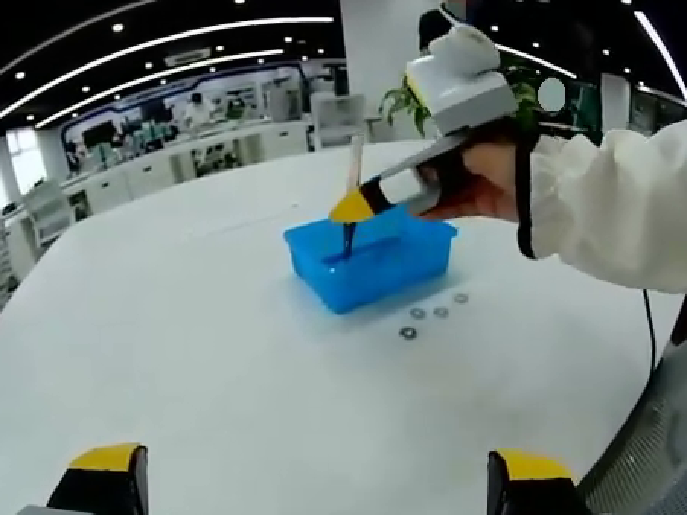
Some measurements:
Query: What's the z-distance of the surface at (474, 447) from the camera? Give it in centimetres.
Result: 17.5 cm.
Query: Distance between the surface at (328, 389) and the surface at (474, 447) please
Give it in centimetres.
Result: 11.8 cm.
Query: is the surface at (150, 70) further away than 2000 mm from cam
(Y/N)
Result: Y.
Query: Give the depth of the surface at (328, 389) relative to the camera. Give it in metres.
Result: 0.231 m.
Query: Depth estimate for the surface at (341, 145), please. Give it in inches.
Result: 111.4 in.
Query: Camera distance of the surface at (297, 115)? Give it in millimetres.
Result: 3151 mm.
